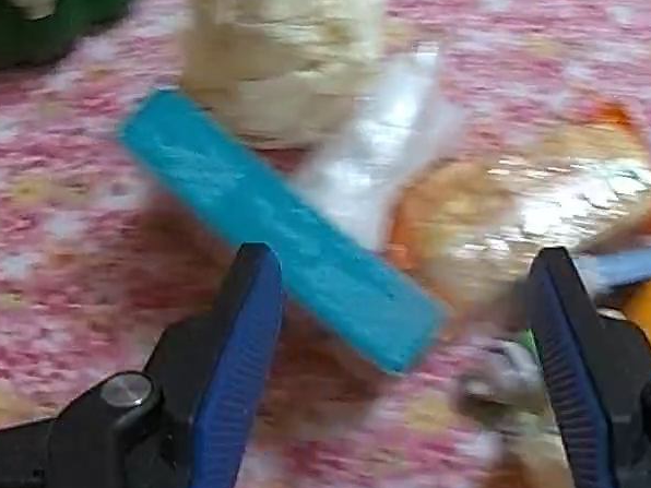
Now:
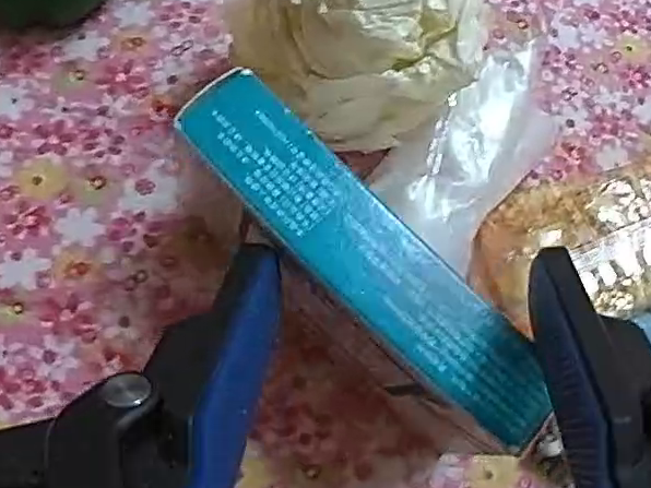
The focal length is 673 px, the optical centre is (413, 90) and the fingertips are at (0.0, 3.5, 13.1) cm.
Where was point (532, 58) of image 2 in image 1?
[439, 58]
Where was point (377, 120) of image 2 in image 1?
[299, 117]
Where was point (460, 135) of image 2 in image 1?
[370, 124]
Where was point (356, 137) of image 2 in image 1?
[284, 133]
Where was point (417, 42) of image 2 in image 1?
[322, 45]
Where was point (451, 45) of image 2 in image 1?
[356, 46]
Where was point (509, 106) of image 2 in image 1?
[416, 98]
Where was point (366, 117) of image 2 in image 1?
[290, 115]
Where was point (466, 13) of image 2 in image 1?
[364, 20]
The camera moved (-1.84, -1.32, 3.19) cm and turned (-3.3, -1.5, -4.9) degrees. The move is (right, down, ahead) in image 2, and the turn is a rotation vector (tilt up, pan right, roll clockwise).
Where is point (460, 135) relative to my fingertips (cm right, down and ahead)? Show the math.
Same point in image 1: (370, 124)
Lens distortion: small
With the camera's turn undone = (370, 124) rotated by (3.3, 1.5, 4.9) degrees = (387, 82)
Parallax in x = 387 - 460 = -73 px
Pixels from centre = 387 - 413 = -26 px
Depth = (focal length · move right - pixels from centre · move ahead) / parallax = (673 · (-1.84) - (-26) · 3.19) / (-73) = (-1238.32 - (-82.94)) / (-73) = -1155.38 / (-73) = 15.8 cm
Right of the camera = (x - centre x) · depth / focal length = (460 - 413) · 15.8 / 673 = 1.1 cm
Down from the camera = (y - centre y) · depth / focal length = (135 - 90) · 15.8 / 673 = 1.1 cm
Offset = (right, down, depth) - fingertips = (1.1, 1.1, 15.8) - (0.0, 3.5, 13.1) = (1.1, -2.4, 2.7) cm
Between the fingers? no
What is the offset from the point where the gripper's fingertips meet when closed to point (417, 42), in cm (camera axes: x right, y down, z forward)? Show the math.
Same point in image 1: (322, 45)
Lens distortion: small
With the camera's turn undone = (322, 45) rotated by (3.3, 1.5, 4.9) degrees = (345, -1)
Parallax in x = 345 - 417 = -72 px
Pixels from centre = 345 - 413 = -68 px
Depth = (focal length · move right - pixels from centre · move ahead) / parallax = (673 · (-1.84) - (-68) · 3.19) / (-72) = (-1238.32 - (-216.92)) / (-72) = -1021.4 / (-72) = 14.2 cm
Right of the camera = (x - centre x) · depth / focal length = (417 - 413) · 14.2 / 673 = 0.1 cm
Down from the camera = (y - centre y) · depth / focal length = (42 - 90) · 14.2 / 673 = -1.0 cm
Offset = (right, down, depth) - fingertips = (0.1, -1.0, 14.2) - (0.0, 3.5, 13.1) = (0.1, -4.5, 1.1) cm
Between the fingers? no
